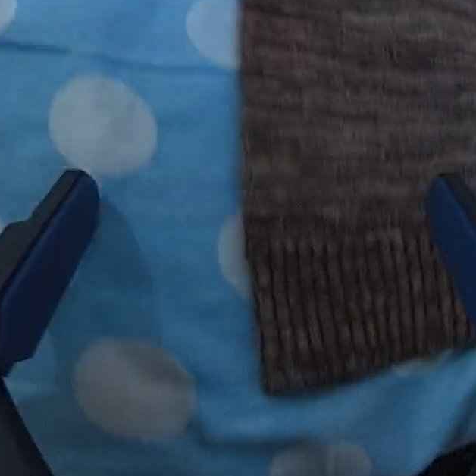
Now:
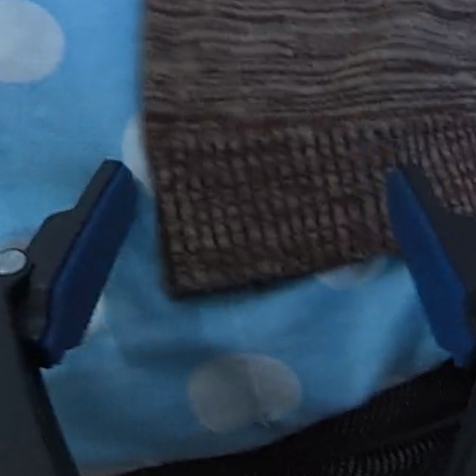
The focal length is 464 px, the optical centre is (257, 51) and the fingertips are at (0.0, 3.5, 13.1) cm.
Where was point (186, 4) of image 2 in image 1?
[283, 98]
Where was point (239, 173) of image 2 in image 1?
[333, 276]
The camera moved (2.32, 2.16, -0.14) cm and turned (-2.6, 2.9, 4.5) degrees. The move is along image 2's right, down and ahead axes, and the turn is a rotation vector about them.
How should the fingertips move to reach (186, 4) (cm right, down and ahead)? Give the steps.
In image 1: (283, 98)
Lens distortion: small
Corrected for the turn = (283, 98) rotated by (2.6, -2.9, -4.5) degrees = (262, 76)
Shift in x = 262 - 186 = 76 px
Pixels from centre = 262 - 257 = 5 px
Depth = (focal length · move right - pixels from centre · move ahead) / shift = (464 · 2.32 - 5 · (-0.14)) / 76 = (1076.48 - (-0.7)) / 76 = 1077.18 / 76 = 14.2 cm
Right of the camera = (x - centre x) · depth / focal length = (186 - 257) · 14.2 / 464 = -2.2 cm
Down from the camera = (y - centre y) · depth / focal length = (4 - 51) · 14.2 / 464 = -1.4 cm
Offset = (right, down, depth) - fingertips = (-2.2, -1.4, 14.2) - (0.0, 3.5, 13.1) = (-2.2, -4.9, 1.1) cm
Between the fingers? no
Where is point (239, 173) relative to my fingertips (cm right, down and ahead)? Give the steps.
In image 1: (333, 276)
Lens distortion: too large to triangulate
Depth ≈ 11.6 cm
Right of the camera = (x - centre x) · depth / focal length = (239 - 257) · 11.6 / 464 = -0.4 cm
Down from the camera = (y - centre y) · depth / focal length = (173 - 51) · 11.6 / 464 = 3.1 cm
Offset = (right, down, depth) - fingertips = (-0.4, 3.1, 11.6) - (0.0, 3.5, 13.1) = (-0.4, -0.4, -1.5) cm
Between the fingers? yes
